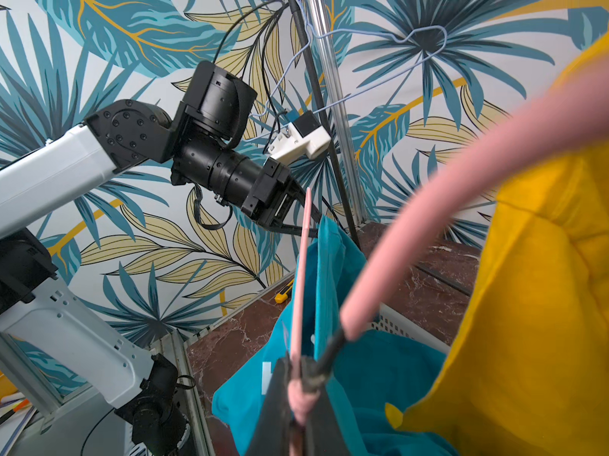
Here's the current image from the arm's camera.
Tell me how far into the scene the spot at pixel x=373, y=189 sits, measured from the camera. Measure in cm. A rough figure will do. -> Approximately 92 cm.
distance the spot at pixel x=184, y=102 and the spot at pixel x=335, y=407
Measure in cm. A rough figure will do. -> Approximately 30 cm.
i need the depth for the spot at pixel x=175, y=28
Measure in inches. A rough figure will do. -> Approximately 23 in.
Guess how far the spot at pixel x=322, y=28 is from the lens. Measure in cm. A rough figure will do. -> Approximately 77 cm.
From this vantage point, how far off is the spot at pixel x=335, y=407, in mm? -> Approximately 148 mm.
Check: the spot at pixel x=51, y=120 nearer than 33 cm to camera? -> No.
